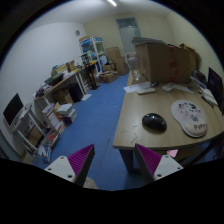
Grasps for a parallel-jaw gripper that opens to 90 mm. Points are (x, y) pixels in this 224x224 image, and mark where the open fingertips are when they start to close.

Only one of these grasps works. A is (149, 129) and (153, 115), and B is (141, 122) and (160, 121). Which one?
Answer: A

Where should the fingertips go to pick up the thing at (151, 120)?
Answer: [[155, 133], [165, 118]]

